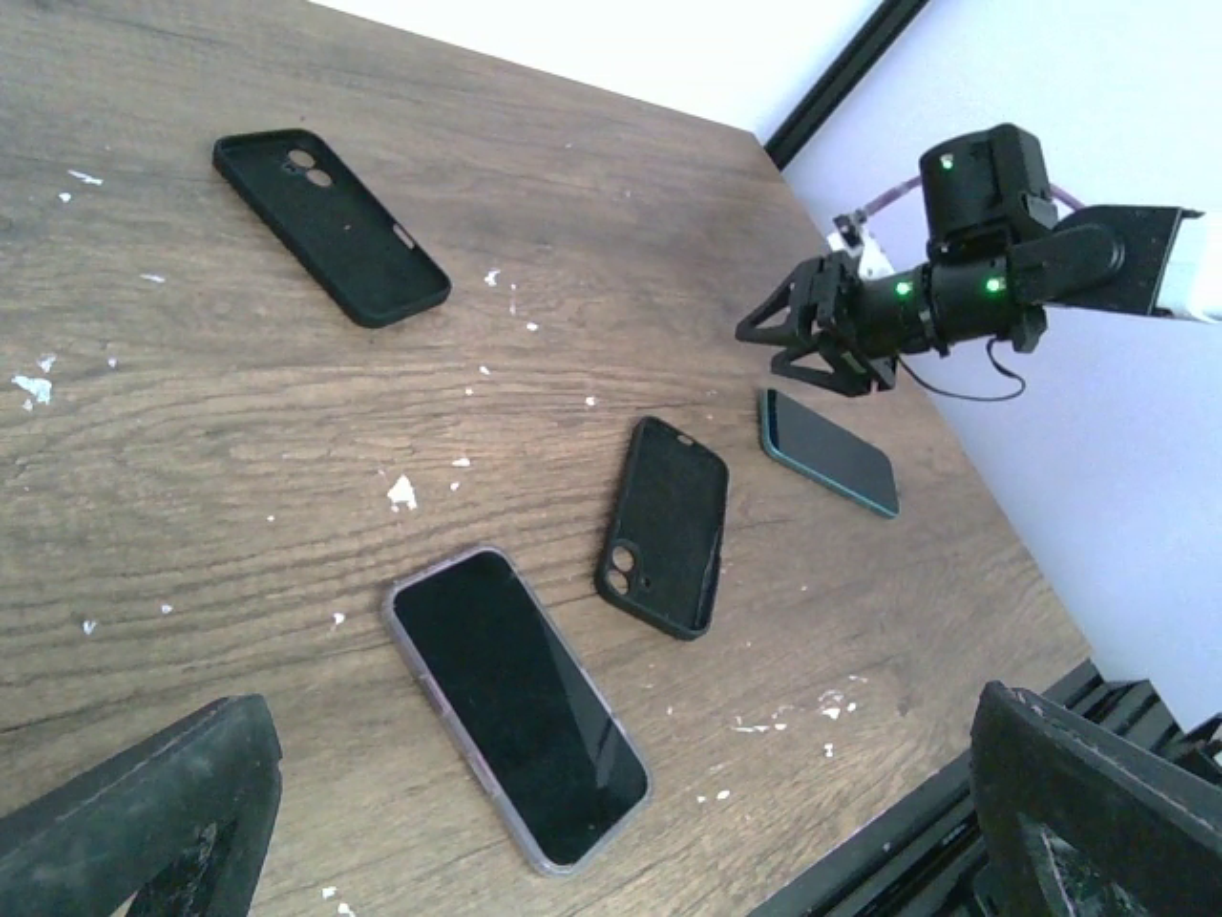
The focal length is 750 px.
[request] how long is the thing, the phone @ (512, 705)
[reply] close to 0.151 m
